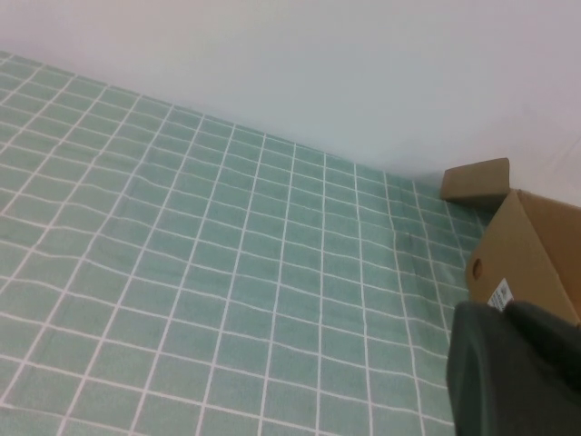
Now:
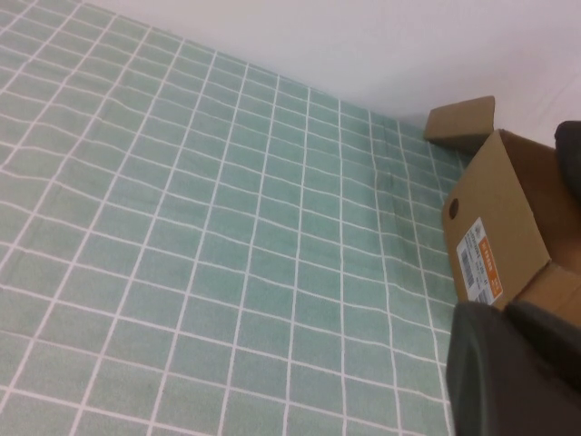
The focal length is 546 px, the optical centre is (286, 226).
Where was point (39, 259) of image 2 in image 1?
[70, 336]
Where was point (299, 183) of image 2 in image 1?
[319, 248]
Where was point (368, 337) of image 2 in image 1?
[395, 403]
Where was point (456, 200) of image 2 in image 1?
[478, 260]
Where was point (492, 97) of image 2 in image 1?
[506, 159]
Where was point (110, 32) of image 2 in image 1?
[134, 112]
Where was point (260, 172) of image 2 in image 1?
[280, 238]
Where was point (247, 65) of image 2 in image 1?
[264, 136]
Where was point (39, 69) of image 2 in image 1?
[69, 151]
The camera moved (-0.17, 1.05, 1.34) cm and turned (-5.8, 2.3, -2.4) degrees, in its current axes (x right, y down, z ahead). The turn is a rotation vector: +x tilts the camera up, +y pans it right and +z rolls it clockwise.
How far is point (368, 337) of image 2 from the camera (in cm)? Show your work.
Same point in image 1: (395, 403)
Lens distortion: small
Corrected for the turn = (395, 403) rotated by (5.8, -2.3, 2.4) degrees = (364, 346)
Parallax in y = 346 - 337 = 9 px, too small to triangulate
Depth by eye ~ 49.3 cm
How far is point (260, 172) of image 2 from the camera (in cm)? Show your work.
Same point in image 1: (280, 238)
Lens distortion: small
Corrected for the turn = (280, 238) rotated by (5.8, -2.3, 2.4) degrees = (259, 182)
Parallax in y = 182 - 172 = 10 px
Pixels from centre = 182 - 226 = -44 px
Depth = (focal length * move down - pixels from centre * move ahead) / parallax = (546 * 1.05 - (-44) * 1.34) / 10 = (573.3 - (-58.96)) / 10 = 632.26 / 10 = 63.2 cm
